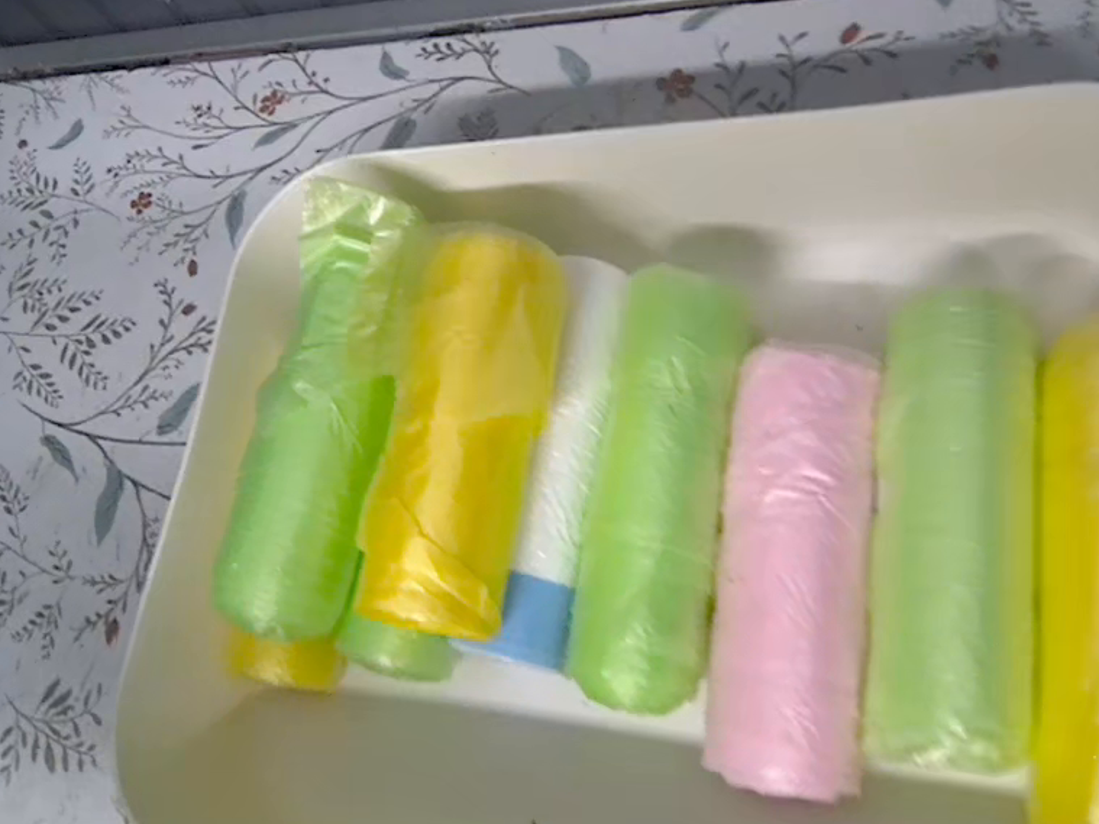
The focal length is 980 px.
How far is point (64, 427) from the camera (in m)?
0.52
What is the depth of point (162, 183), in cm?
55.8
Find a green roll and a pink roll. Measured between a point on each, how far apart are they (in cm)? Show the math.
Green roll: at (640, 621), depth ≈ 31.9 cm
Pink roll: at (794, 482), depth ≈ 32.1 cm
Difference in the image plane ≈ 6.6 cm
Depth difference = 32.1 − 31.9 = 0.2 cm
Straight-line distance = √(difference in the image plane² + depth difference²) = √(6.6² + 0.2²) = 6.6 cm
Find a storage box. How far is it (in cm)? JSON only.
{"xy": [485, 803], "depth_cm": 36.5}
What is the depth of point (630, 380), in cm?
35.0
